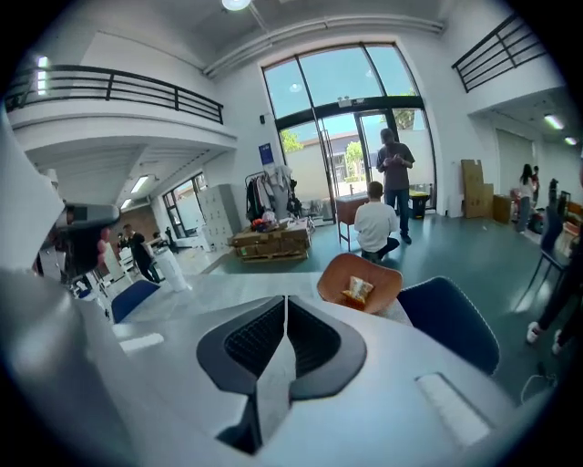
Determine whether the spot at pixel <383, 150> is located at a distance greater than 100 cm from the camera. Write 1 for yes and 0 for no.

1

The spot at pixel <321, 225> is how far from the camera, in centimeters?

It's about 324.0 cm away.

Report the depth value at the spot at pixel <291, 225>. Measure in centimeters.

The camera is 212.0 cm from the spot at pixel <291, 225>.

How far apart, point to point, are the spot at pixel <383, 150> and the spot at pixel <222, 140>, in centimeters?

Approximately 304.9 cm.

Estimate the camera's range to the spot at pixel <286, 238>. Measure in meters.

I'd estimate 1.995 m.

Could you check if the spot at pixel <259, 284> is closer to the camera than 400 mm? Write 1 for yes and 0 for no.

0

